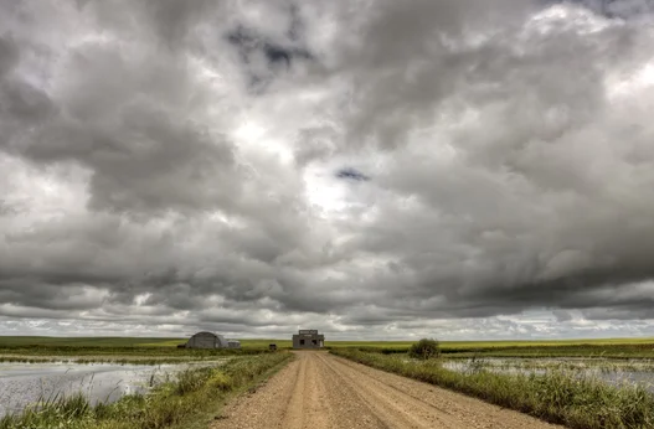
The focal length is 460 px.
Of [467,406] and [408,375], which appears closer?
[467,406]

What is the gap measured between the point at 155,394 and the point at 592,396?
18.9m

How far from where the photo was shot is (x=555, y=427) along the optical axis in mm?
15365

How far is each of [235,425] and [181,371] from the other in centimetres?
3081

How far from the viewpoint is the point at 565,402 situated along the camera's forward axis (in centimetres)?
1782

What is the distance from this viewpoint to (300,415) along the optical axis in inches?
660

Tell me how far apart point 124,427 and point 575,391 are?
16.3 m

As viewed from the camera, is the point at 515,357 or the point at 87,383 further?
the point at 515,357

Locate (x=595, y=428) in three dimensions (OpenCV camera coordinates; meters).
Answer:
(8.19, 6.57, 14.51)

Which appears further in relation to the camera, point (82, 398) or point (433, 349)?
point (433, 349)

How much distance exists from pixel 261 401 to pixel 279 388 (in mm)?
5494

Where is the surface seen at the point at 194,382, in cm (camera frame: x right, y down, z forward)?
(-753, 955, 2601)

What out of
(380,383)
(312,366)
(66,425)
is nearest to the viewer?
(66,425)

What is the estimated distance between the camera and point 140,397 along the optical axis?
22989 millimetres

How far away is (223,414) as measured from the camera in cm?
1759

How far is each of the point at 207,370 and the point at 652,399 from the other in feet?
98.0

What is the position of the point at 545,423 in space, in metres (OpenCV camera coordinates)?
(7.39, 7.12, 16.02)

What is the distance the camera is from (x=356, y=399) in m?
20.8

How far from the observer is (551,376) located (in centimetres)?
1985

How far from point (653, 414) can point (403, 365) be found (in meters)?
26.3

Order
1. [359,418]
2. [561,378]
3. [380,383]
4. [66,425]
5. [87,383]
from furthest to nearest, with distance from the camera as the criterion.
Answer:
[87,383] > [380,383] > [561,378] > [359,418] > [66,425]

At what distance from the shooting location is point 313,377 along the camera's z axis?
1329 inches

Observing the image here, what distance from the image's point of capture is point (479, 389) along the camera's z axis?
22694 millimetres
